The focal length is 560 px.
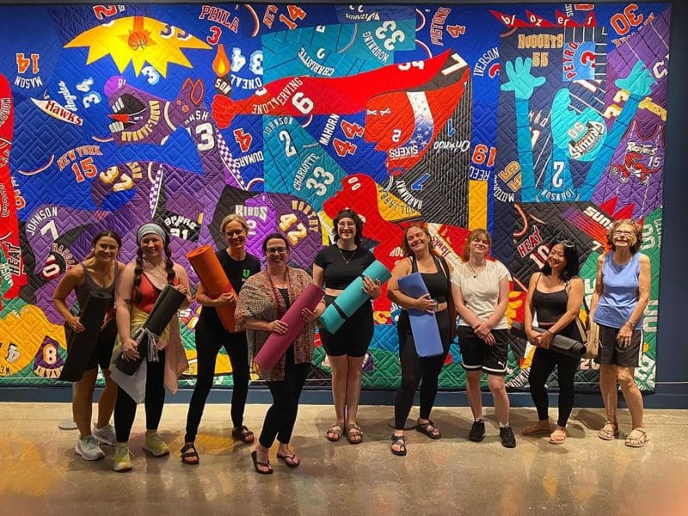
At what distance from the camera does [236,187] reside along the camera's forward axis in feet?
13.7

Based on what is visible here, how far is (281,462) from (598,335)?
2.15m

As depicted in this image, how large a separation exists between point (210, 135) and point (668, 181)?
3.40 meters

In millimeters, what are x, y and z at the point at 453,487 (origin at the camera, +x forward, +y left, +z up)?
(2992, -587, -1226)

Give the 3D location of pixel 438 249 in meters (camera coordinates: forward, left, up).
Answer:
(4.17, -0.70, 0.06)

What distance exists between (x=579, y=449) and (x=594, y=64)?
8.81 feet

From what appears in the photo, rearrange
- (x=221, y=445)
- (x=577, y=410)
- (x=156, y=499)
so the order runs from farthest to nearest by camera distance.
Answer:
(x=577, y=410) > (x=221, y=445) > (x=156, y=499)

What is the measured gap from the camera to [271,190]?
13.6ft

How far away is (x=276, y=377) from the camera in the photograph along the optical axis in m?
2.96

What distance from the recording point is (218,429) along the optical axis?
3.77m

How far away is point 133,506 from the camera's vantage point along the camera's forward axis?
9.14ft

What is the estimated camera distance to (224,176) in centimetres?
416

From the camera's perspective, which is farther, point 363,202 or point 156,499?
point 363,202

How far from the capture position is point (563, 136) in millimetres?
4094

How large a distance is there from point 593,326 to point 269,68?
2878 millimetres

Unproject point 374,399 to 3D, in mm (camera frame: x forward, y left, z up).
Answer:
(4250, -232, -1075)

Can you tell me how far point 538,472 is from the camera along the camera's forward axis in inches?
125

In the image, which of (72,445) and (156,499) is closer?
(156,499)

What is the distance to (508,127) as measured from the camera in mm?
4102

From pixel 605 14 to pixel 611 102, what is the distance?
632 mm

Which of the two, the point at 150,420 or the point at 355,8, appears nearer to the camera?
the point at 150,420

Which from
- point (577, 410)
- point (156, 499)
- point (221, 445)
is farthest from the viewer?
point (577, 410)

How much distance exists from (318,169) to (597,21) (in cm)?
228
